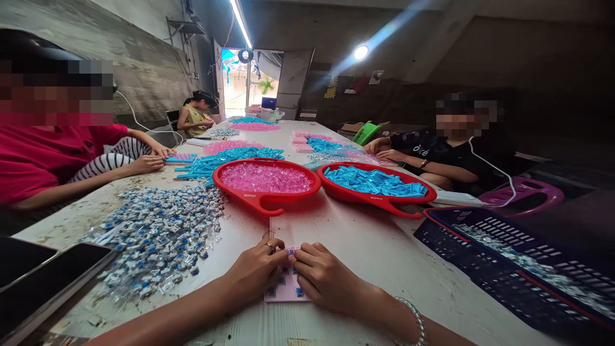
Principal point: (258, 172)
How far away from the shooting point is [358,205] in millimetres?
507

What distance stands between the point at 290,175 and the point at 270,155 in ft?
0.974

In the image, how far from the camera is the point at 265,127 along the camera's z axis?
1.489 metres

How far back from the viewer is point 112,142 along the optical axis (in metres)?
0.769

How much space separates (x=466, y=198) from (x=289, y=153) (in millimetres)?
734

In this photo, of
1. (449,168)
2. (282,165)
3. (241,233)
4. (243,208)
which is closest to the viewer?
(241,233)

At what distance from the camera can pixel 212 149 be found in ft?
2.792

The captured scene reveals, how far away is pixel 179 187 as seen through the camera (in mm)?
523

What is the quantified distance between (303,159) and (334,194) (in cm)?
40.0

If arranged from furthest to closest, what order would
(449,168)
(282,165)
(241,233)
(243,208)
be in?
(449,168) → (282,165) → (243,208) → (241,233)

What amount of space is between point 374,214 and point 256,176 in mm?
401

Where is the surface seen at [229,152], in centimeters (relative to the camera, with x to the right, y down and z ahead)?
(-14.2, -12.8, 72.3)

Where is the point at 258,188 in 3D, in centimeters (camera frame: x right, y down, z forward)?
(-0.3, 6.5, 43.9)

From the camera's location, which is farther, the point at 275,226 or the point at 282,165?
the point at 282,165

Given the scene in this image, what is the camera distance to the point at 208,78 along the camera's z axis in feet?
9.012

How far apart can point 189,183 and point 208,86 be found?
10.668 ft

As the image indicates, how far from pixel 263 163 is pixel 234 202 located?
216 millimetres

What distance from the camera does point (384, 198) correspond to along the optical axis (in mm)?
387

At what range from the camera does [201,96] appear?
153.6 centimetres

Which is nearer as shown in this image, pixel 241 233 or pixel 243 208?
pixel 241 233

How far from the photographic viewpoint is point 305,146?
0.974m

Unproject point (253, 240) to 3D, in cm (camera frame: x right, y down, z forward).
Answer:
(-1.4, 21.3, 35.0)
